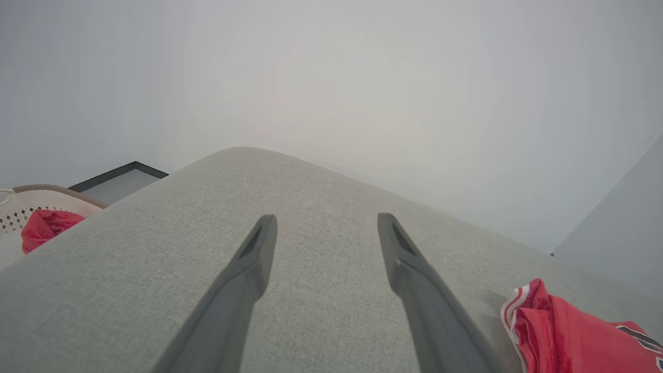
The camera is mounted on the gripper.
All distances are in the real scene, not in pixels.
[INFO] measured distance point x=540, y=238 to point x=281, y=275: 27.8 inches
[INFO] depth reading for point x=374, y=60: 21.3 inches
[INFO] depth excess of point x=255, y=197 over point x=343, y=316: 4.4 inches
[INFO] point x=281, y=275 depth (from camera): 9.5 inches
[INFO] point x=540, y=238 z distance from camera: 24.9 inches
